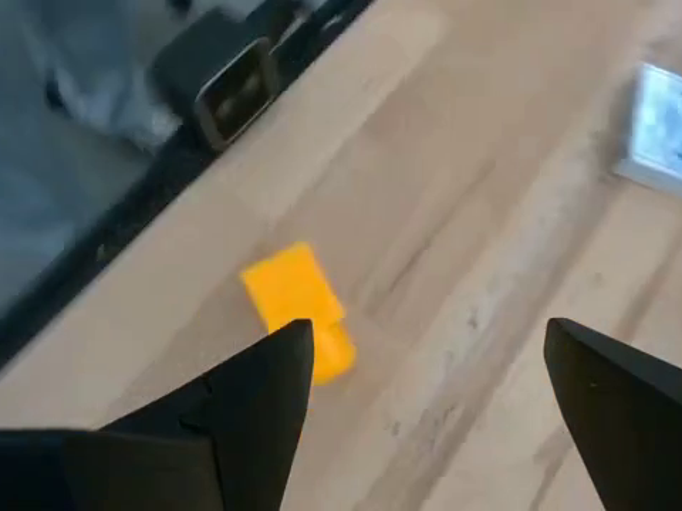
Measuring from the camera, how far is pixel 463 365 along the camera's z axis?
22.4 centimetres

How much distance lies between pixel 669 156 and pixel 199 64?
24.8 centimetres

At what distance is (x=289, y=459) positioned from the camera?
8.9 centimetres

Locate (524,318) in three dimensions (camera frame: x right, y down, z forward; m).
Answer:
(0.097, 0.033, 0.232)

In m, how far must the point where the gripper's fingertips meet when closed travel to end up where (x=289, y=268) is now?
0.10

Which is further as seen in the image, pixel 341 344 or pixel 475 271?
pixel 475 271

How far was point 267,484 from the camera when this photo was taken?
0.08m

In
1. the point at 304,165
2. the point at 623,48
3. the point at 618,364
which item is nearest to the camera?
the point at 618,364

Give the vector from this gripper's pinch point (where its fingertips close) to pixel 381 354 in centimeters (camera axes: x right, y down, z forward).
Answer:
(-0.1, 2.9, 11.6)

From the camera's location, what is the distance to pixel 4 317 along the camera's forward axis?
0.21 metres

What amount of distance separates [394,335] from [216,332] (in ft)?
0.28

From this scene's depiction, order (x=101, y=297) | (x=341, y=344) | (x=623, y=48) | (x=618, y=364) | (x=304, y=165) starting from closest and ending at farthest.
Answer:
1. (x=618, y=364)
2. (x=341, y=344)
3. (x=101, y=297)
4. (x=304, y=165)
5. (x=623, y=48)

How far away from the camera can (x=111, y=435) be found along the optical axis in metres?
0.04

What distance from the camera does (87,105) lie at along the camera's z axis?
9.64 inches

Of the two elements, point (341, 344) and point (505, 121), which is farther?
point (505, 121)

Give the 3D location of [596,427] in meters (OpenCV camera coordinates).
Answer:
(0.047, 0.032, 0.080)

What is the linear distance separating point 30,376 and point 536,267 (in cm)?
24.6

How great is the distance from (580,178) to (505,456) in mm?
160

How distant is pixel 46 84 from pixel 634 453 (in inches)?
11.48

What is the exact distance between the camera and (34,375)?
0.21 m

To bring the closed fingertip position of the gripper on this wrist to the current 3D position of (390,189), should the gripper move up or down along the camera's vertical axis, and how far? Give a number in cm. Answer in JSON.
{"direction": "up", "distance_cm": 5.5}

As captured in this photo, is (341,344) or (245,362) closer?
(245,362)

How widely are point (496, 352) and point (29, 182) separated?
24.4 centimetres

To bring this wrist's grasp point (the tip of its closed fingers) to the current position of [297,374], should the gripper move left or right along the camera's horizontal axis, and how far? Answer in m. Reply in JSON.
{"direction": "left", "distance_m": 0.029}

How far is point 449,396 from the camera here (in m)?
0.22

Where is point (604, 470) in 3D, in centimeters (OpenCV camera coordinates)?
(4.7, 3.9, 7.8)

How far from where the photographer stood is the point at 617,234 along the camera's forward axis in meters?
0.25
